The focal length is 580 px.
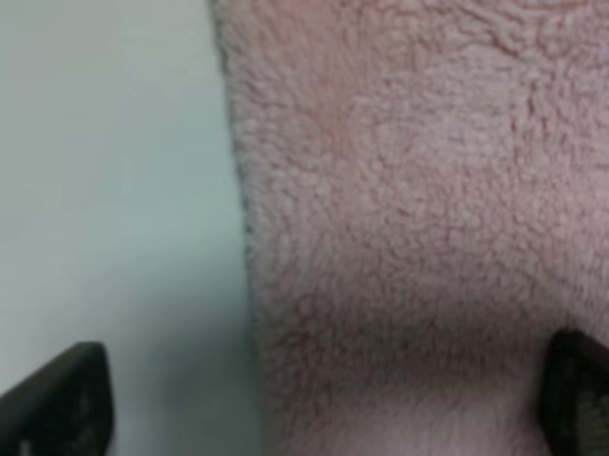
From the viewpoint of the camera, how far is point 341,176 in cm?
10.7

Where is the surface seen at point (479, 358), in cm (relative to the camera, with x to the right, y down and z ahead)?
(3.6, 2.7, 12.3)

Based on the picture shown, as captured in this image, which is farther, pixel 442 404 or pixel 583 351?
pixel 442 404

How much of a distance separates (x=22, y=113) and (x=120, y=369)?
0.054 meters

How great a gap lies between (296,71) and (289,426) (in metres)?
0.075

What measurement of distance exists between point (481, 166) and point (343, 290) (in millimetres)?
35

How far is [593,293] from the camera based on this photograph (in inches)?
4.68

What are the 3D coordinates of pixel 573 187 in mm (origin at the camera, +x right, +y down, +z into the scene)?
(51, -8, 111)

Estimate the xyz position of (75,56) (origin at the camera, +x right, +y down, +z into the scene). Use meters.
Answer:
(-0.038, -0.029, 0.097)

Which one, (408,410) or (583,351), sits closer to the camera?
(583,351)

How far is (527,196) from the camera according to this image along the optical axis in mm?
111

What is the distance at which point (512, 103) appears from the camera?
104 millimetres

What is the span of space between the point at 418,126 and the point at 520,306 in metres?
0.044

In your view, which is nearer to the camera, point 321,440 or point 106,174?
point 106,174

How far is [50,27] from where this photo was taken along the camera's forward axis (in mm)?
95

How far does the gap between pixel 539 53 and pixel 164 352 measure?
91mm

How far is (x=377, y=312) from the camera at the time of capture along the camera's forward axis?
0.385 ft

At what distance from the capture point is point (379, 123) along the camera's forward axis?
0.342ft

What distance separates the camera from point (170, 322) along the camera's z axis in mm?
118

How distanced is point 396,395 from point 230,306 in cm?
4.1

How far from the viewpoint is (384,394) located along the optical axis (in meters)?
0.125
